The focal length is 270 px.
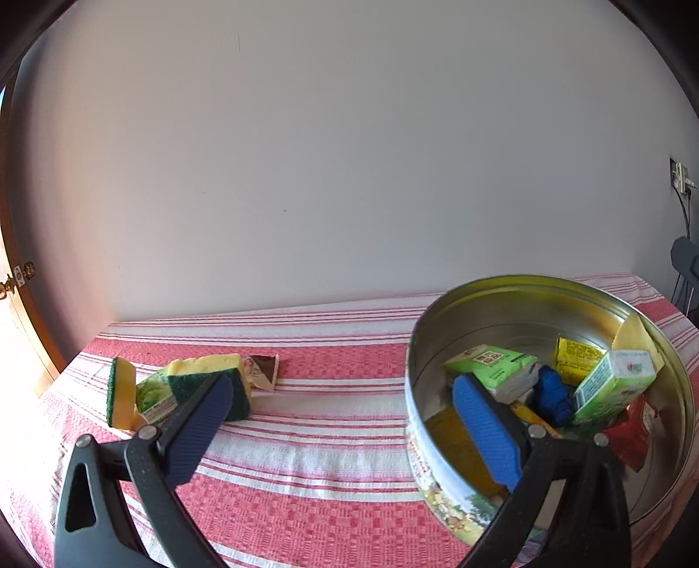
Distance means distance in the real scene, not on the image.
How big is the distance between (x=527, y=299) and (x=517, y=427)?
9.20 inches

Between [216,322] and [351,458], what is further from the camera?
[216,322]

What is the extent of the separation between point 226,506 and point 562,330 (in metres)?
0.365

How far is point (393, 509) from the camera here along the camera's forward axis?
5.08 inches

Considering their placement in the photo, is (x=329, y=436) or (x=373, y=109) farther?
(x=373, y=109)

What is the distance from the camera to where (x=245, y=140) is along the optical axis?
0.946ft

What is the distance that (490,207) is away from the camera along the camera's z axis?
306mm

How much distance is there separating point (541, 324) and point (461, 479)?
242 millimetres

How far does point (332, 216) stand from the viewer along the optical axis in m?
0.332

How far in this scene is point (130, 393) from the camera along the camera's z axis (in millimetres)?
181

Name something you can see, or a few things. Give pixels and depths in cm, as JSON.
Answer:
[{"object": "striped tablecloth", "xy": [315, 459], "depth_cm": 17.1}, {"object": "green packet", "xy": [153, 400], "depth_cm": 20.0}, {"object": "green-and-yellow scouring sponge", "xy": [206, 365], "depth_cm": 20.0}, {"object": "brown sachet", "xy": [262, 372], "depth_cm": 25.3}, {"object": "round metal tin", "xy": [437, 463], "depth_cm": 10.2}]

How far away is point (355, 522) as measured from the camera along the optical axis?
0.124m

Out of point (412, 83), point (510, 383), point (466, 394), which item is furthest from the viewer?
point (412, 83)

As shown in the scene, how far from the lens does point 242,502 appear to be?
5.48 inches

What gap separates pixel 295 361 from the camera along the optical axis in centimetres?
27.8

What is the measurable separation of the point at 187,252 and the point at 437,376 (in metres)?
0.387

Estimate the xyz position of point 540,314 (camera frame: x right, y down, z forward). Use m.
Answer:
(0.225, 0.018, 0.241)

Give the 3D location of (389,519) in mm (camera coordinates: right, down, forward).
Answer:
(29, 138, 123)
